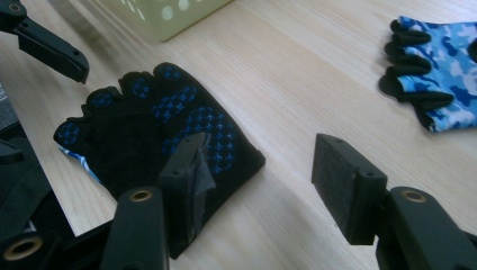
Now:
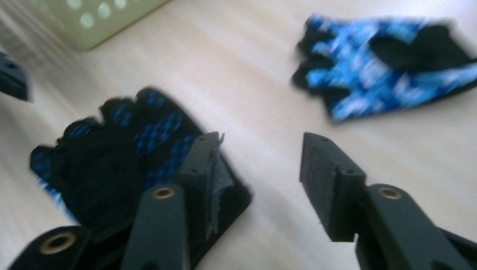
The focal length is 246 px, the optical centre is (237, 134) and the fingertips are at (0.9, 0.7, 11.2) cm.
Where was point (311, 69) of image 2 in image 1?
[401, 73]
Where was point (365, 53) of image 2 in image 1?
[464, 60]
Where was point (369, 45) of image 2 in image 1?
[468, 52]
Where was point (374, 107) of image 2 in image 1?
out of view
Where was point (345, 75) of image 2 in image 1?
[443, 82]
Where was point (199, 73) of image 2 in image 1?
[277, 72]
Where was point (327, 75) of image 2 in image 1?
[422, 82]
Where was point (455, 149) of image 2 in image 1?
out of view
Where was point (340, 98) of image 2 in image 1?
[438, 106]
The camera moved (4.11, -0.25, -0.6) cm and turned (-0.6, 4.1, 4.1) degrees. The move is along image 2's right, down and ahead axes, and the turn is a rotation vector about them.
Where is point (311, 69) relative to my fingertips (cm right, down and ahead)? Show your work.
Same point in image 1: (401, 73)
Lens distortion: small
Corrected for the turn = (401, 73) rotated by (0.6, -4.1, -4.1) degrees = (373, 62)
Shift in x = 373 - 311 = 62 px
Pixels from centre = 373 - 237 = 136 px
Depth = (focal length * move right - pixels from centre * move ahead) / shift = (246 * 4.11 - 136 * (-0.6)) / 62 = (1011.06 - (-81.6)) / 62 = 1092.66 / 62 = 17.6 cm
Right of the camera = (x - centre x) * depth / focal length = (311 - 237) * 17.6 / 246 = 5.3 cm
Down from the camera = (y - centre y) * depth / focal length = (69 - 134) * 17.6 / 246 = -4.7 cm
Offset = (right, down, depth) - fingertips = (5.3, -4.7, 17.6) - (0.9, 0.7, 11.2) = (4.4, -5.4, 6.4) cm
Between the fingers? no
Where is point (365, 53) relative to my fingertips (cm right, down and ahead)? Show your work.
Same point in image 1: (464, 60)
Lens distortion: small
Corrected for the turn = (464, 60) rotated by (0.6, -4.1, -4.1) degrees = (429, 47)
Shift in x = 429 - 365 = 64 px
Pixels from centre = 429 - 237 = 192 px
Depth = (focal length * move right - pixels from centre * move ahead) / shift = (246 * 4.11 - 192 * (-0.6)) / 64 = (1011.06 - (-115.2)) / 64 = 1126.26 / 64 = 17.6 cm
Right of the camera = (x - centre x) * depth / focal length = (365 - 237) * 17.6 / 246 = 9.2 cm
Down from the camera = (y - centre y) * depth / focal length = (53 - 134) * 17.6 / 246 = -5.8 cm
Offset = (right, down, depth) - fingertips = (9.2, -5.8, 17.6) - (0.9, 0.7, 11.2) = (8.3, -6.5, 6.4) cm
Between the fingers? no
